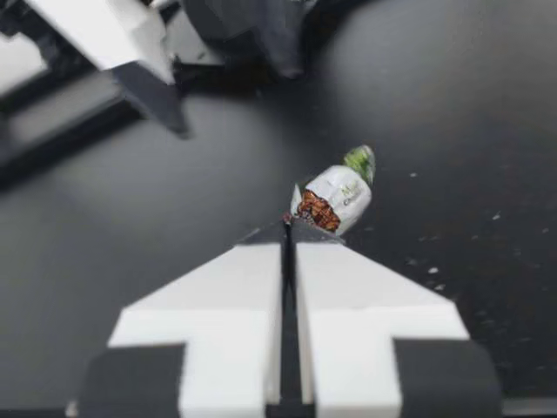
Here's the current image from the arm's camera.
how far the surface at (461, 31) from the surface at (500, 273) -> 23.5cm
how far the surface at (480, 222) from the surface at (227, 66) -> 32.0cm
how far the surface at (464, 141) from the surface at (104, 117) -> 40.4cm
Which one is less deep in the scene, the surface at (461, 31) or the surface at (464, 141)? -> the surface at (464, 141)
